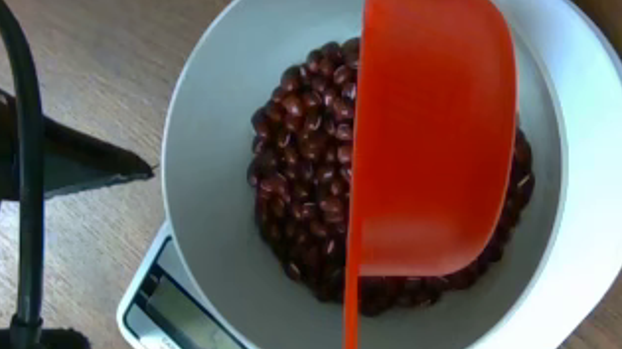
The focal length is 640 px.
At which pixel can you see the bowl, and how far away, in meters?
(200, 123), 0.211 meters

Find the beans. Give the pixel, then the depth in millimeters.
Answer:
[299,131], 223 millimeters

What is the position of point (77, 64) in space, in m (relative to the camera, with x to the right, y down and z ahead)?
(-0.111, -0.052, 0.327)

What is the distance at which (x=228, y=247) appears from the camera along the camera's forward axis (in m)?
0.215

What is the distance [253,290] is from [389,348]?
0.161 feet

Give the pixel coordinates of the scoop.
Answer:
(433, 123)

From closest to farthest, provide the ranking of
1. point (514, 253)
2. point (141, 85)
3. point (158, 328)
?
1. point (514, 253)
2. point (158, 328)
3. point (141, 85)

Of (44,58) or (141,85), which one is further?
(44,58)

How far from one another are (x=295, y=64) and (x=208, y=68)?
0.111ft

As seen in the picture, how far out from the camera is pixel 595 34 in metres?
0.198

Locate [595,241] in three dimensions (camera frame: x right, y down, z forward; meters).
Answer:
(0.092, 0.021, 0.198)

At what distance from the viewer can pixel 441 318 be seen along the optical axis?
0.195 m

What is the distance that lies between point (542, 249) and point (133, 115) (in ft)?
0.693

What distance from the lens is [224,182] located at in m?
0.222

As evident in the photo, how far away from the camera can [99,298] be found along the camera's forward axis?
32.3 cm

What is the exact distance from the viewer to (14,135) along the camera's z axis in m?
0.204

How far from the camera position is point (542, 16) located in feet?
0.665

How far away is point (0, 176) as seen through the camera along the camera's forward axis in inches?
7.83

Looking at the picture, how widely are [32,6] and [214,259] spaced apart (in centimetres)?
20.0

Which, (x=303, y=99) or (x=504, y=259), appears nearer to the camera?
(x=504, y=259)
